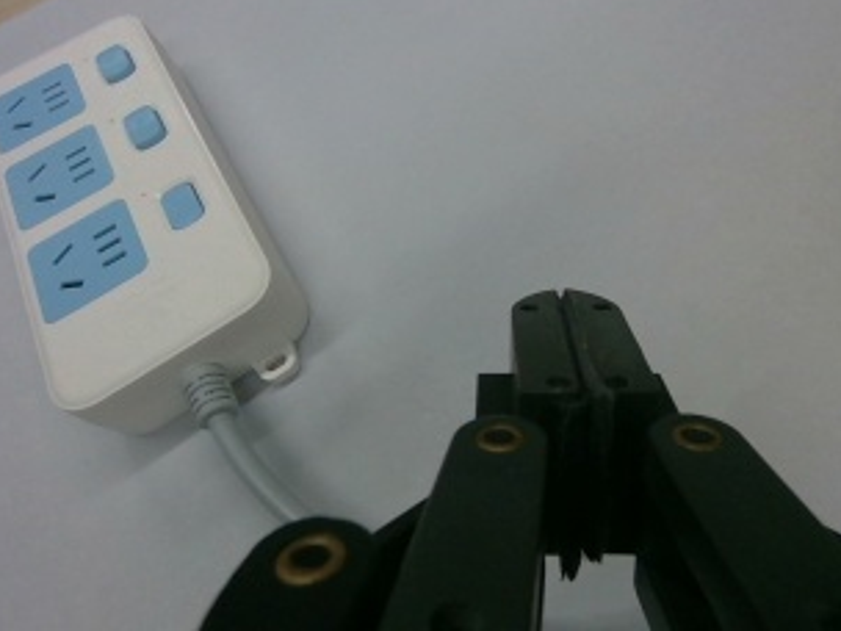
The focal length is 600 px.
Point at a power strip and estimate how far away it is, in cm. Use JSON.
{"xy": [164, 291], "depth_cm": 17.8}
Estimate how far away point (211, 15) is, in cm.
28.6
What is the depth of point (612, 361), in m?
0.088
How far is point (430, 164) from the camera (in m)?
0.225
